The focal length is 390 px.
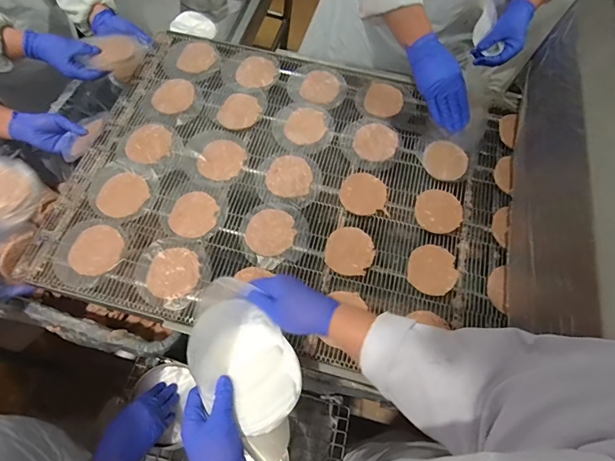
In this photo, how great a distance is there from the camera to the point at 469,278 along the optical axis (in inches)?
25.91

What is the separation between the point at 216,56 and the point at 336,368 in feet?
2.23

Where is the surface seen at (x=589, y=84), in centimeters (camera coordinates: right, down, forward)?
(38.6, -20.0, 54.3)

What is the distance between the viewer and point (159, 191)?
69.9 cm

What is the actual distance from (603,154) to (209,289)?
525mm

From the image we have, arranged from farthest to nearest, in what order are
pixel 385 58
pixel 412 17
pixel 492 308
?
pixel 385 58, pixel 412 17, pixel 492 308

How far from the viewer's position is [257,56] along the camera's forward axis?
84.3cm

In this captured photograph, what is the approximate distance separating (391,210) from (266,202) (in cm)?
22.7

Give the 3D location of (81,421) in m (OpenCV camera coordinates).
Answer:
(-0.739, 0.624, 1.250)

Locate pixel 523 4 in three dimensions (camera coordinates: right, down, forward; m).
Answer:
(0.420, -0.440, 0.771)

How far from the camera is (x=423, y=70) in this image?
0.74 m

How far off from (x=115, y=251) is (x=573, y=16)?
0.83 metres

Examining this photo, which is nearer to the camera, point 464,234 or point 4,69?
point 464,234

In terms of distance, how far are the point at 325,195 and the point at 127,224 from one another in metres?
0.35

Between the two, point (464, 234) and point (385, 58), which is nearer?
point (464, 234)

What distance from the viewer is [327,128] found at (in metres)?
0.78

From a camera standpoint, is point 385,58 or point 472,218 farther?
point 385,58

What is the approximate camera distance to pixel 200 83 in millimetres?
807

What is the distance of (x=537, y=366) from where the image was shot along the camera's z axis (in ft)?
1.18

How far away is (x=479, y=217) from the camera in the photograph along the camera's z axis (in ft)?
2.37

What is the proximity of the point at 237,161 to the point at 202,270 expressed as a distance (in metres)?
0.22

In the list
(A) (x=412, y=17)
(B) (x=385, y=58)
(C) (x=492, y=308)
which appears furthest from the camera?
(B) (x=385, y=58)

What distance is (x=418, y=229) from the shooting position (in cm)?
69.1
